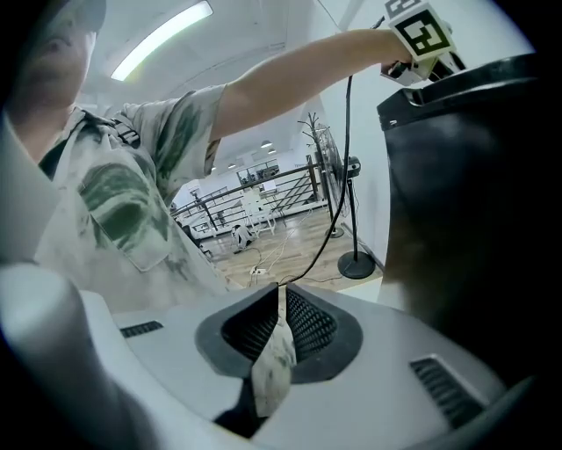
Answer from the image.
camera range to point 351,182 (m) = 1.045
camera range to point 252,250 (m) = 2.328
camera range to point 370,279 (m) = 1.172
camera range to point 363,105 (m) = 0.803
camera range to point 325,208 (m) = 3.059
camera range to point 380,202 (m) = 1.033
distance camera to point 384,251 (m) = 1.106
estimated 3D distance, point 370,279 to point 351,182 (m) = 1.000
